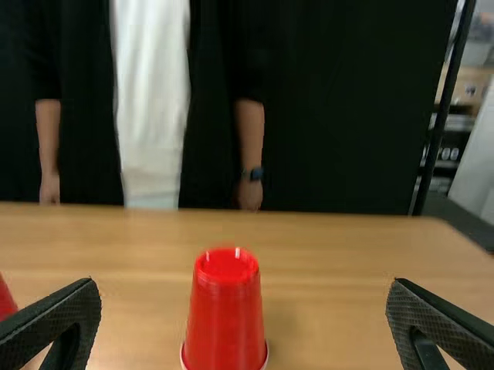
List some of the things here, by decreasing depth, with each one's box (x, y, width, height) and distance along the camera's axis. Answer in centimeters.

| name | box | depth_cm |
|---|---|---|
| black metal pole | [412, 0, 64, 216] | 94.8 |
| black curtain | [264, 0, 192, 214] | 83.1 |
| black wristwatch | [241, 166, 23, 16] | 74.7 |
| red plastic cup | [181, 248, 88, 122] | 27.7 |

